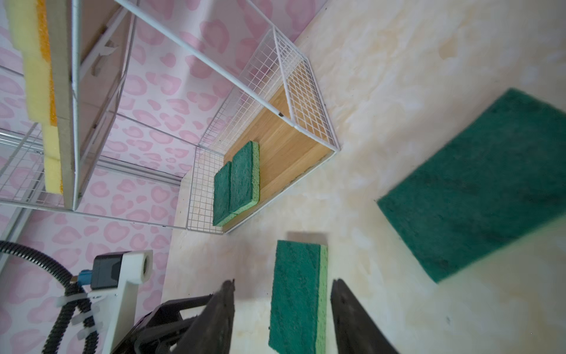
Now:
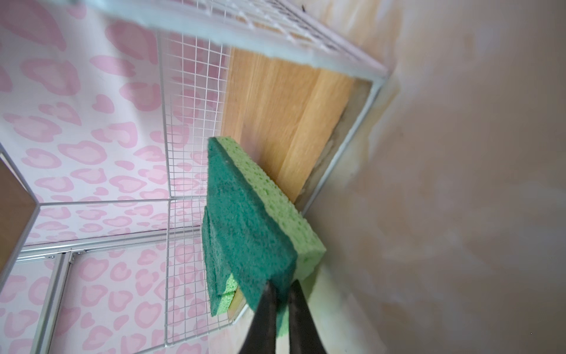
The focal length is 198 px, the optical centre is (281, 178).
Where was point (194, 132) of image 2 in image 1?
[219, 105]
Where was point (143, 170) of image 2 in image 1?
[164, 114]
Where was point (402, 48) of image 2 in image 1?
[347, 135]
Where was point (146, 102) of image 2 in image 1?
[199, 72]
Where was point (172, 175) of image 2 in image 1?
[184, 128]
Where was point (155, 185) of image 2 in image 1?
[166, 130]
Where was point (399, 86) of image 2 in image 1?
[343, 144]
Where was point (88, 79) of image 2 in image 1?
[170, 41]
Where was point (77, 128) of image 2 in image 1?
[138, 66]
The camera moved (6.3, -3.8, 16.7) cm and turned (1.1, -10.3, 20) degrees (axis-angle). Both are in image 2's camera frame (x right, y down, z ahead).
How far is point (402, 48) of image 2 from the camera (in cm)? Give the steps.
Same point in image 1: (347, 135)
Lens distortion: small, but non-square pixels can throw off triangulation
Estimated depth: about 6.6 cm
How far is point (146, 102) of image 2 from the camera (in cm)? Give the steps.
Same point in image 1: (199, 72)
Lens distortion: small, but non-square pixels can throw off triangulation
Estimated depth: about 36.4 cm
